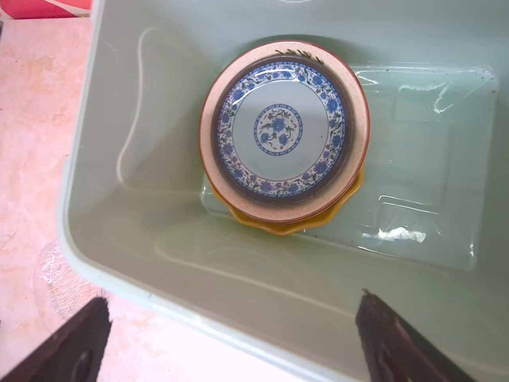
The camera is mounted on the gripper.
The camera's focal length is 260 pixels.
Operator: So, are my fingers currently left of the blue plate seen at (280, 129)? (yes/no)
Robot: yes
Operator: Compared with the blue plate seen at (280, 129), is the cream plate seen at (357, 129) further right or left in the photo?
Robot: right
